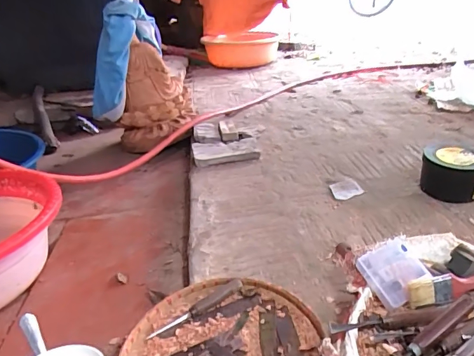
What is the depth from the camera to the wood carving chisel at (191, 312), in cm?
67.8
